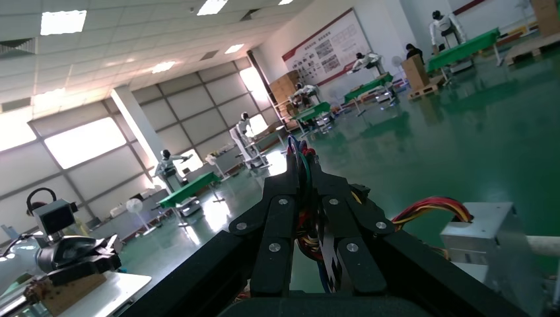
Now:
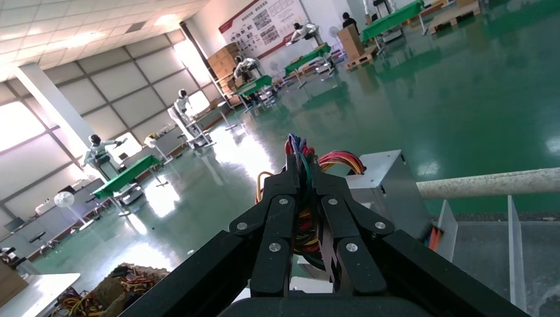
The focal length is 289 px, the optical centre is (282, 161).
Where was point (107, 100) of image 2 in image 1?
[178, 119]
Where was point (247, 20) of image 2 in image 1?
[309, 49]
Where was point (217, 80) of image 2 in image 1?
[276, 105]
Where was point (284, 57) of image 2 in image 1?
[343, 85]
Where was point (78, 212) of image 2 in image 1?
[144, 218]
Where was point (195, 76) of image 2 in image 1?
[257, 100]
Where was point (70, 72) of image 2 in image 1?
[151, 93]
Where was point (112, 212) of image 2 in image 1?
[172, 221]
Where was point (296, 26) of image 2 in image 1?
[358, 56]
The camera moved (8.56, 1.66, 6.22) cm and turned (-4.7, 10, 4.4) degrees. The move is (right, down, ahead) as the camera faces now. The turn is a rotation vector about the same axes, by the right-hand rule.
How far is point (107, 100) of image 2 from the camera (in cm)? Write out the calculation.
Match in image 1: (178, 119)
Lens distortion: small
With the camera's turn undone = (178, 119) rotated by (4.7, -10, -4.4) degrees = (110, 101)
Shift in x = 110 - 107 = 3 px, too small to triangulate
Depth by eye: about 771.2 cm
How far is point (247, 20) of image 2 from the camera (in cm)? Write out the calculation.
Match in image 1: (309, 49)
Lens distortion: small
With the camera's turn undone = (309, 49) rotated by (4.7, -10, -4.4) degrees = (249, 21)
Shift in x = 249 - 247 = 2 px, too small to triangulate
Depth by eye: about 874.3 cm
